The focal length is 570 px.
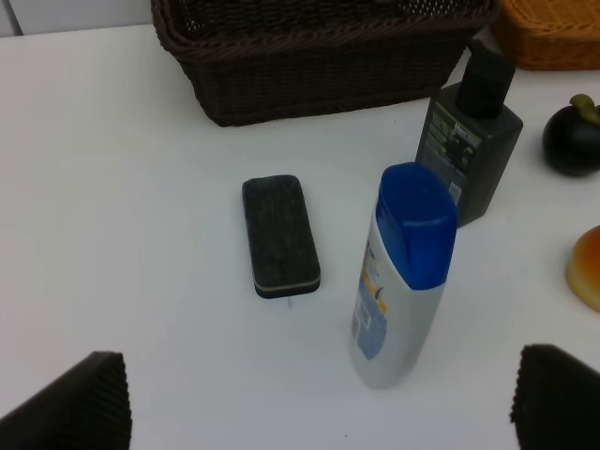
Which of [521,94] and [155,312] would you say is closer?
[155,312]

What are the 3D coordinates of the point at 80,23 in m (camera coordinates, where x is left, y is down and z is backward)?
(0.235, -0.214, -0.600)

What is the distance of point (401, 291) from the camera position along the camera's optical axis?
0.287 metres

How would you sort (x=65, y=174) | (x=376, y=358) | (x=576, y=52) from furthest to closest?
(x=576, y=52)
(x=65, y=174)
(x=376, y=358)

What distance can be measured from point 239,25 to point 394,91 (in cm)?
18.3

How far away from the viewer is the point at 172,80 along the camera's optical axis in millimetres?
559

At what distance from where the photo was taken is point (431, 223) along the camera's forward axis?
0.851 feet

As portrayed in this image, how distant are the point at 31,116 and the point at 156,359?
0.274 m

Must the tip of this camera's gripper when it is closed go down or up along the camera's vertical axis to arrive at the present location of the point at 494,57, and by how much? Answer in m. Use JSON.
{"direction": "up", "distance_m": 0.142}

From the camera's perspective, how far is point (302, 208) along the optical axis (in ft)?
1.482

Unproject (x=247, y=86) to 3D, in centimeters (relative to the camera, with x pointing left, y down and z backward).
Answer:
(4.9, -11.9, -48.0)

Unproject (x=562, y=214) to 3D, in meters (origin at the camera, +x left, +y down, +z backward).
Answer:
(-0.215, -0.012, -0.478)

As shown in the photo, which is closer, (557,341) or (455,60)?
(557,341)

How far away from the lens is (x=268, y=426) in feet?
1.188

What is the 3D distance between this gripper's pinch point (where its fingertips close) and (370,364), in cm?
24.8

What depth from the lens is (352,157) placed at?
0.508 meters

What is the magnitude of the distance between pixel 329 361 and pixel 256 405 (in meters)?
0.057

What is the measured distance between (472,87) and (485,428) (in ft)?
0.727

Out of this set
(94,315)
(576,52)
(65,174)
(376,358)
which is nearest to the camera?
(376,358)

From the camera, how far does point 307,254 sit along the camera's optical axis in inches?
16.76

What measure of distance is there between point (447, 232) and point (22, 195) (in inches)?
14.09

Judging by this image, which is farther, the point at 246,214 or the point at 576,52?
the point at 576,52

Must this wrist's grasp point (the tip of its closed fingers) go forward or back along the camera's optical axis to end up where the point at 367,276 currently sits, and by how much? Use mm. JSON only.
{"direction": "forward", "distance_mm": 191}

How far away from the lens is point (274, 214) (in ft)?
1.464

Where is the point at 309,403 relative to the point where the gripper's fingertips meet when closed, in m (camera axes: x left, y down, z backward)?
(0.000, 0.084, -0.248)

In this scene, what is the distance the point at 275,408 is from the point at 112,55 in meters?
0.397

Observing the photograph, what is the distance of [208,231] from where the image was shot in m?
0.452
